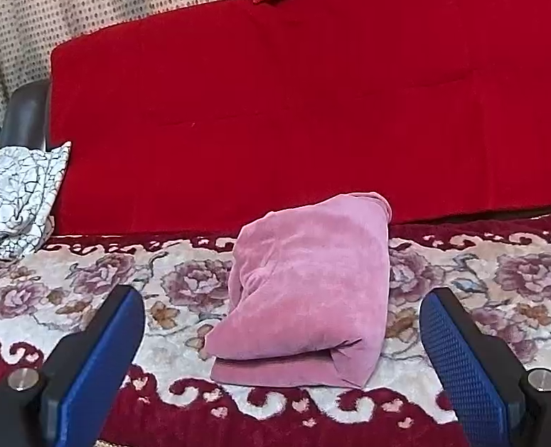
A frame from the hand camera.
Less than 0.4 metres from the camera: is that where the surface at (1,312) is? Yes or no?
no
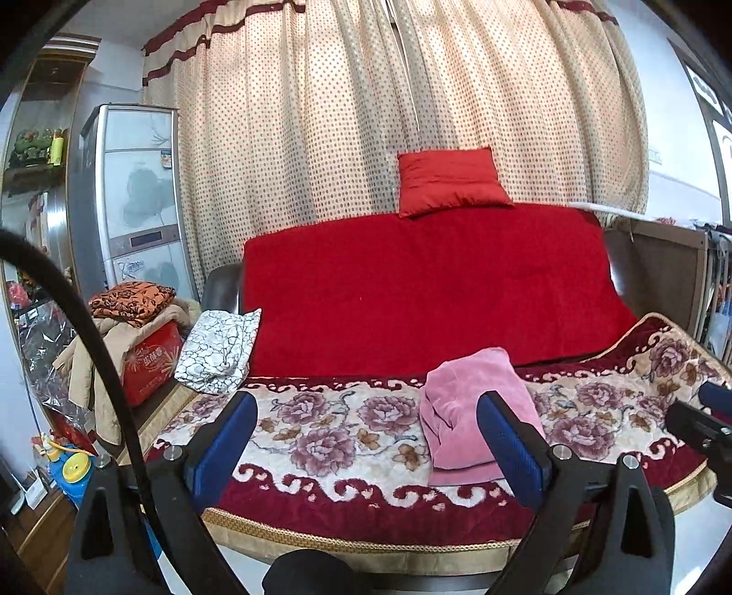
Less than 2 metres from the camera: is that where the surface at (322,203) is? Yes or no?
yes
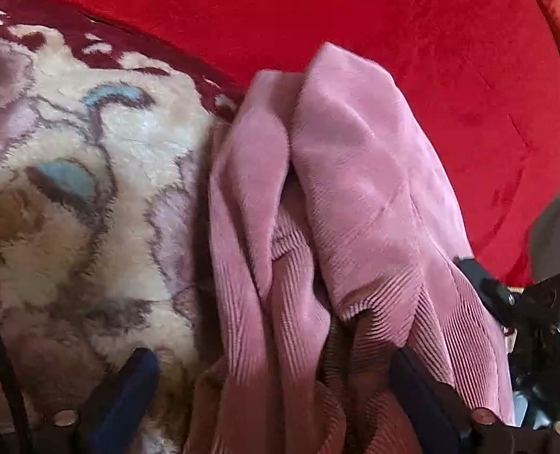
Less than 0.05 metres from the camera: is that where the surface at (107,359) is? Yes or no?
no
